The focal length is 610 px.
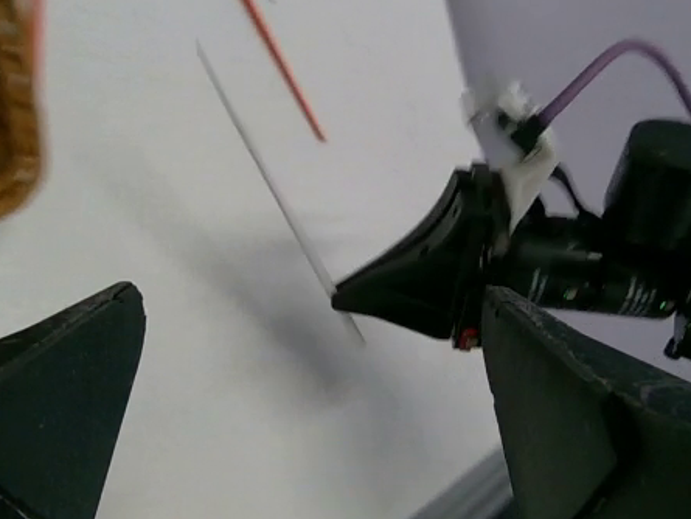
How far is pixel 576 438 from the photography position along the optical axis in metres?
0.09

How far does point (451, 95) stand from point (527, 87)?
0.13 metres

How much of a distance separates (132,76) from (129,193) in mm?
84

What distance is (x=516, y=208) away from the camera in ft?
1.10

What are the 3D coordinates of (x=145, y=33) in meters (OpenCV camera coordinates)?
(-0.141, -0.159, 0.418)

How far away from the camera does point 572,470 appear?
0.09 meters

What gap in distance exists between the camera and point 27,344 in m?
0.10

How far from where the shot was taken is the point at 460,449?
64.9cm

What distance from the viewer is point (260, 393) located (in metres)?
0.44

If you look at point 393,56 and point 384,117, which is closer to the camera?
point 384,117

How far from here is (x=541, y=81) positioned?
2.769ft

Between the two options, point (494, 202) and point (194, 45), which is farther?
point (194, 45)

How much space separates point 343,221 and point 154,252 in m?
0.21

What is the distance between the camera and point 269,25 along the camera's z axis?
1.735 feet

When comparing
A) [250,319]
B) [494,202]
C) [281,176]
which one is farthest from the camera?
[281,176]

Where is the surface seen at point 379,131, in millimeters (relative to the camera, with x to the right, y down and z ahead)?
(36, -136, 642)

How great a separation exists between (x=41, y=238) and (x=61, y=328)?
0.842 feet

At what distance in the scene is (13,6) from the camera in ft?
0.92

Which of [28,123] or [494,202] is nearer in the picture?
[28,123]

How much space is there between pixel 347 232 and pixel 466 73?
1.522 feet

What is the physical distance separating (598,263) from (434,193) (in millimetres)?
366

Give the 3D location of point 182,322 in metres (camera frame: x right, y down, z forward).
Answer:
(-0.107, 0.041, 0.401)

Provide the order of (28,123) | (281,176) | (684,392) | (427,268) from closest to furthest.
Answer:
1. (684,392)
2. (28,123)
3. (427,268)
4. (281,176)
